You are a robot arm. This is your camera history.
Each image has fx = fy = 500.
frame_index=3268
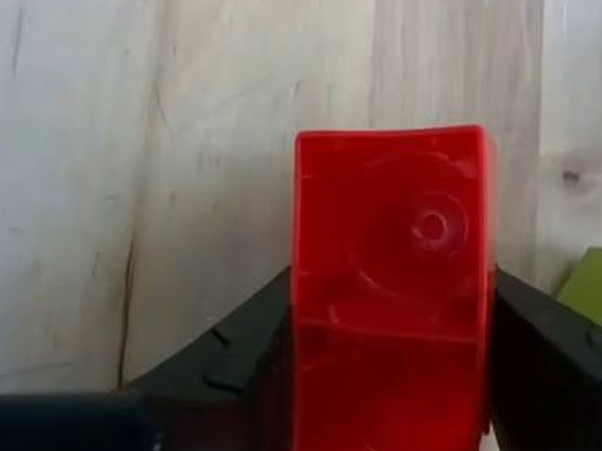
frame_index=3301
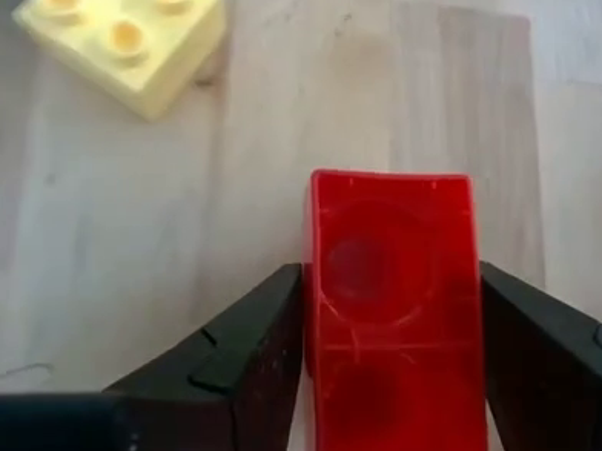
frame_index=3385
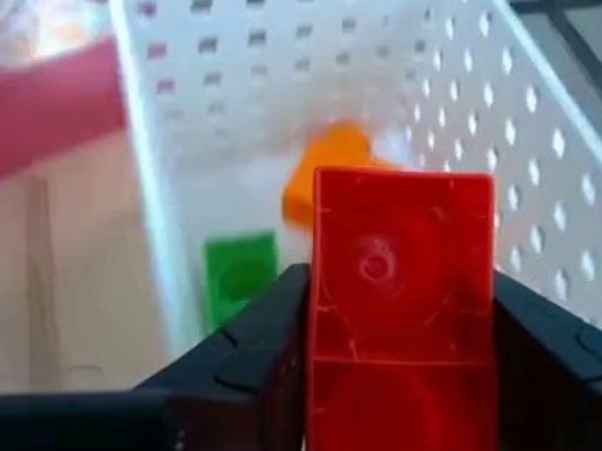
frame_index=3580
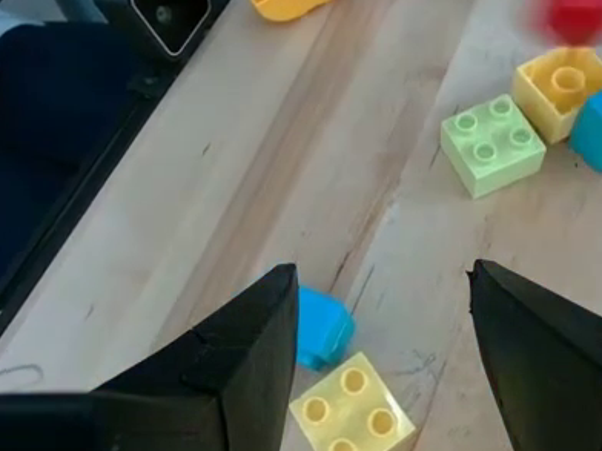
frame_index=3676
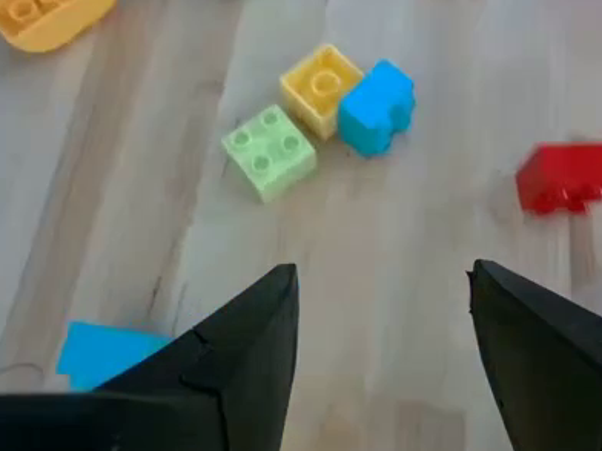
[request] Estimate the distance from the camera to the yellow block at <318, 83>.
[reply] 23.7 centimetres
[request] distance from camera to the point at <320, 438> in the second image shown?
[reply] 8.1 centimetres
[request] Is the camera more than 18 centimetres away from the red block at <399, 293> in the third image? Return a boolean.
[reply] false
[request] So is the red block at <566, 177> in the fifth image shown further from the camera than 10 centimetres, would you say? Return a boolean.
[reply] true
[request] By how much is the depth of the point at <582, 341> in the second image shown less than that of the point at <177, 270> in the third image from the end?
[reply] 6.8 centimetres
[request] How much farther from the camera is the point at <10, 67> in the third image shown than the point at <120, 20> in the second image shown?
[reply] 17.8 centimetres
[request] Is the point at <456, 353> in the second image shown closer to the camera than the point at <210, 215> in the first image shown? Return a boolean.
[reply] true
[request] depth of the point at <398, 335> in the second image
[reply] 8.4 centimetres
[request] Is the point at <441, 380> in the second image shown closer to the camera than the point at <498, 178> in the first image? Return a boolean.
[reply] true
